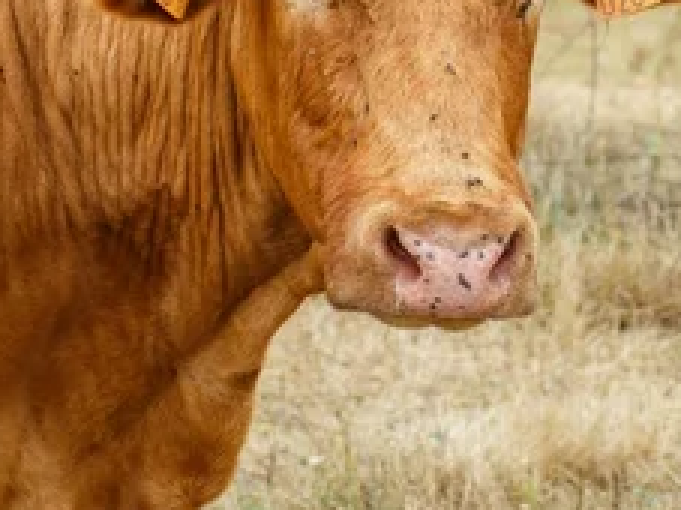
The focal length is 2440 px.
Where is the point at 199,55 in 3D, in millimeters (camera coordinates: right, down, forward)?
(-292, -413, 5051)

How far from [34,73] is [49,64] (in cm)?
4

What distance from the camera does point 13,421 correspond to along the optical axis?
194 inches

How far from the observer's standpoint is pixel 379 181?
4.32m

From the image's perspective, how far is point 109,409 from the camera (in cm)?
507

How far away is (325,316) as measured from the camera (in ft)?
31.1

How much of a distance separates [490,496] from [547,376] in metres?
1.25

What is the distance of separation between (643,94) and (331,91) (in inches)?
386

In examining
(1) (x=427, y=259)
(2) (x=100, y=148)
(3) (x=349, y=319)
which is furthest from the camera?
(3) (x=349, y=319)

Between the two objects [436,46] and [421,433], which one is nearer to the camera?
[436,46]

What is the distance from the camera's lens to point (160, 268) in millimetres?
5072

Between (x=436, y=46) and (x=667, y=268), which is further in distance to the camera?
(x=667, y=268)

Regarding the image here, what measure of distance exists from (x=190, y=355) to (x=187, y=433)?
6.6 inches

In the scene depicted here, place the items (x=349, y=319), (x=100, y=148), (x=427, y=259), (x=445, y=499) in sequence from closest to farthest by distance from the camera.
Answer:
(x=427, y=259)
(x=100, y=148)
(x=445, y=499)
(x=349, y=319)

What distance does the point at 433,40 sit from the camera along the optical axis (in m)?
4.38

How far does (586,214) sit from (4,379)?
6.17 meters

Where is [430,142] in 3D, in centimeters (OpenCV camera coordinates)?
(16, -20, 430)

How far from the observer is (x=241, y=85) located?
492cm

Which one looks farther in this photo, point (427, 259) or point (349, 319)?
point (349, 319)

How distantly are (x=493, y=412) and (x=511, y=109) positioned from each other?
3728mm

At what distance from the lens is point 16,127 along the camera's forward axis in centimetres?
481

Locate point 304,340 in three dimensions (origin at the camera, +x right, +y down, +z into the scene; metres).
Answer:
(-0.13, 0.32, 9.19)

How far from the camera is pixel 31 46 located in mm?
4924
